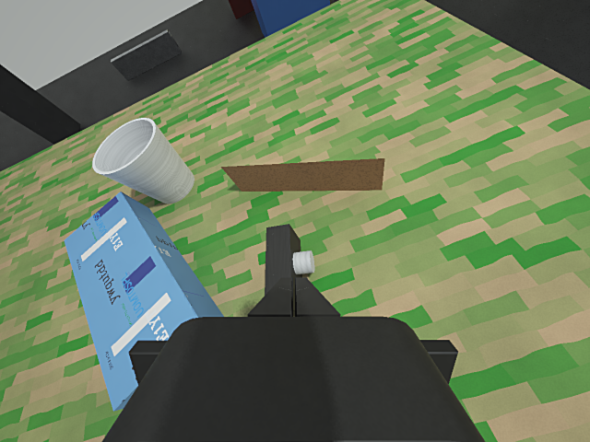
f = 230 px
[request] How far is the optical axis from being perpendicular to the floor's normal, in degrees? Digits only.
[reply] 59
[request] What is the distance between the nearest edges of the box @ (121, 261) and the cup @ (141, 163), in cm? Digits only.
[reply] 1.1
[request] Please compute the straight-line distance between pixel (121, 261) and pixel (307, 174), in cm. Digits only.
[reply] 19.5
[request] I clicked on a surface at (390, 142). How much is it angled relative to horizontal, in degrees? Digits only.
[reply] 0
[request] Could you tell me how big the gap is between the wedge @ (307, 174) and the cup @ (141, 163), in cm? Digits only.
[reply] 6.9
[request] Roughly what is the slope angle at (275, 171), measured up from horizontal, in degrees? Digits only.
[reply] 90
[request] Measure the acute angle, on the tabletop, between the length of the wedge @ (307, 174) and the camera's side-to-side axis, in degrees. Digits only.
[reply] 10
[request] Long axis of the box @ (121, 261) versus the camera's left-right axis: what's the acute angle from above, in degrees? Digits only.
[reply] 45
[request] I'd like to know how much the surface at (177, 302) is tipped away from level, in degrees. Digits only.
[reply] 0
